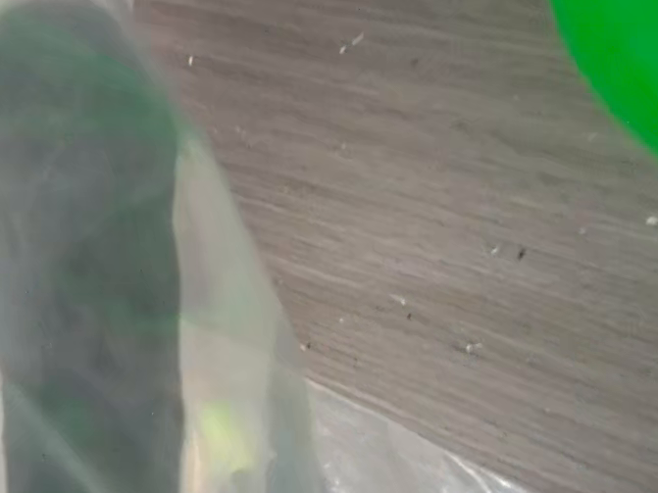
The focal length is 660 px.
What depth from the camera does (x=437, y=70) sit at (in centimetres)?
24.5

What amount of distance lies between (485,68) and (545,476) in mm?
123

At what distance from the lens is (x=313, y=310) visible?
25.9 centimetres

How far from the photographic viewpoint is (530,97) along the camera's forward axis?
0.795ft

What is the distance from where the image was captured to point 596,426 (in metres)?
0.249

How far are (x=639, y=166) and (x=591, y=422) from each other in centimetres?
7.4

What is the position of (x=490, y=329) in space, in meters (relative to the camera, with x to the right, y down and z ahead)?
(0.046, 0.025, 0.251)

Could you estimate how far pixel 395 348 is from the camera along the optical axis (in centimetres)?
25.6

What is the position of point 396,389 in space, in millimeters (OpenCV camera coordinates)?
(19, 47, 257)

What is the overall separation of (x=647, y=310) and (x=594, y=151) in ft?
0.151

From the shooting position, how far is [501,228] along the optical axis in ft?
0.811

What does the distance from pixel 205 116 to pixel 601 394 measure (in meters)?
0.152

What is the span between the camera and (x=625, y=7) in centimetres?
14.5

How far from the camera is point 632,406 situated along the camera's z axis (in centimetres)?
24.7

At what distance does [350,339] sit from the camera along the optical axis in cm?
25.8

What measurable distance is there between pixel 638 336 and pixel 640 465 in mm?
36

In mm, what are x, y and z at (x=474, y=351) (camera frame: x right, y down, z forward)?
(42, 32, 253)
